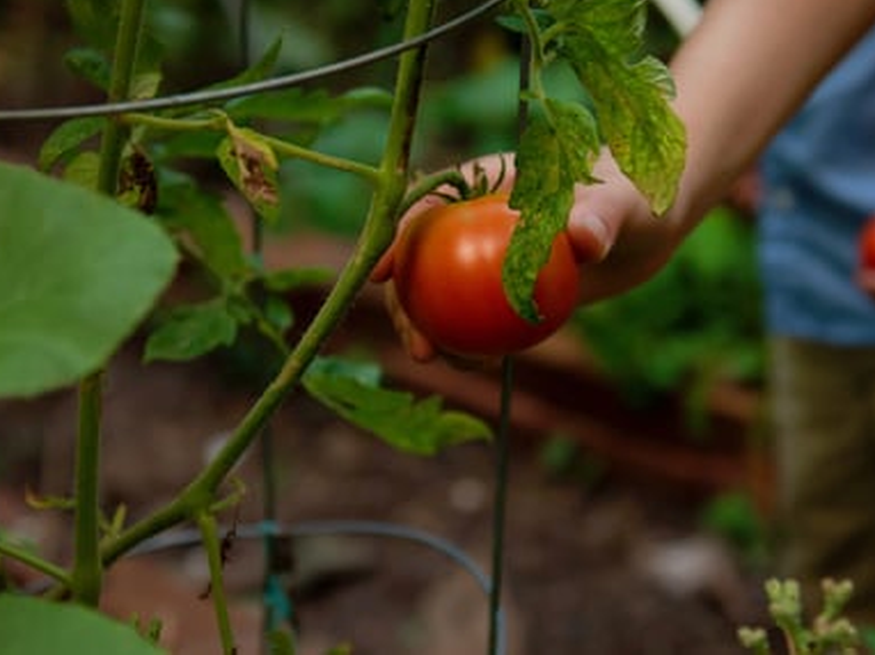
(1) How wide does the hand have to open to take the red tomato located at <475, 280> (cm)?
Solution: 7.3 cm
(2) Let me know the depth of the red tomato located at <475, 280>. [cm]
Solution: 99.1 cm
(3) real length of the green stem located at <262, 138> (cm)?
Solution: 9.5 cm
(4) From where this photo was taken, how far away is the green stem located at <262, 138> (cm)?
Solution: 92.0 cm
